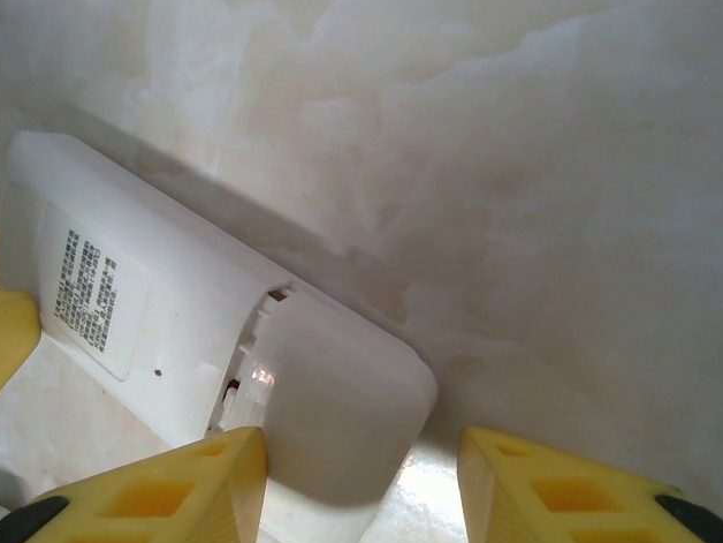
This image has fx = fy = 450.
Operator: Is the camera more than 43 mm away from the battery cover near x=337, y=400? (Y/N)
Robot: Y
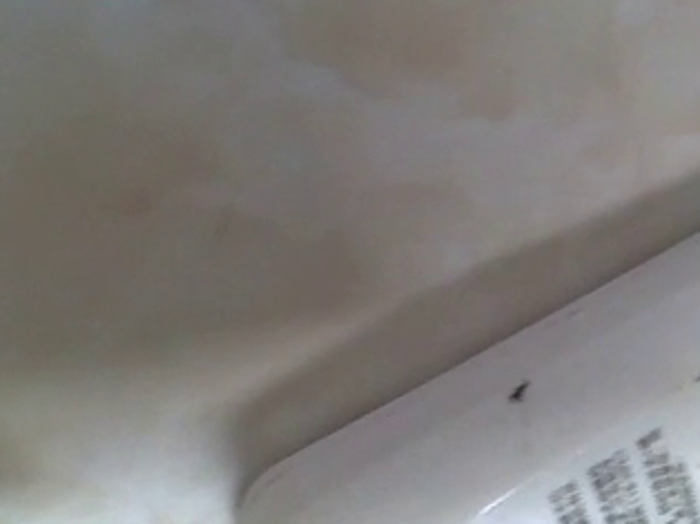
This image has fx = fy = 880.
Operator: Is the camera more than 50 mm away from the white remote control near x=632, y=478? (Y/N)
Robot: Y
